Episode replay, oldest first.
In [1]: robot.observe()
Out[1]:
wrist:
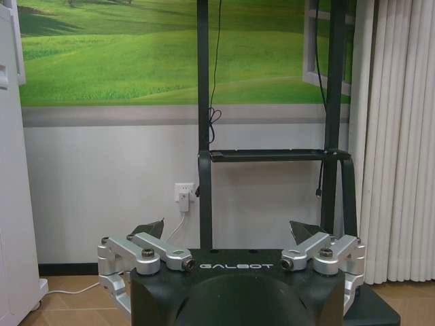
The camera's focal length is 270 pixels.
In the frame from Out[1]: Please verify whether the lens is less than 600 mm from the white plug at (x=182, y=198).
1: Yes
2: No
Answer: 2
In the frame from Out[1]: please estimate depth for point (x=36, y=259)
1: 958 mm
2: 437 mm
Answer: 1
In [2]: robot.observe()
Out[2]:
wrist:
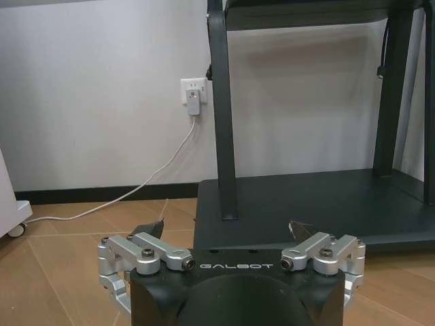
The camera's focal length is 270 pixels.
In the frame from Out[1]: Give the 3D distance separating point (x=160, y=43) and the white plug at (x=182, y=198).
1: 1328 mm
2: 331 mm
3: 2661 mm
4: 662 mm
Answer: 4
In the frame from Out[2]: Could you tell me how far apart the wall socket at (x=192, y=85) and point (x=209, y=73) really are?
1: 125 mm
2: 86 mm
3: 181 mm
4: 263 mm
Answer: 3
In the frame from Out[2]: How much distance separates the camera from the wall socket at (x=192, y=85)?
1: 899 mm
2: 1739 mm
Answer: 1
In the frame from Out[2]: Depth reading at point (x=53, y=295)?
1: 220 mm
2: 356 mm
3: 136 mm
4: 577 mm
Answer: 4
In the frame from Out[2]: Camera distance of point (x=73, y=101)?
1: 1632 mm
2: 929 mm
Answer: 2
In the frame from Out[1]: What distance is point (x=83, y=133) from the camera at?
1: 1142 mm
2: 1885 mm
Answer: 1
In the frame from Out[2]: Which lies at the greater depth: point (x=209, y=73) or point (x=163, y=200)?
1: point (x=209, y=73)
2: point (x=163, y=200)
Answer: 2
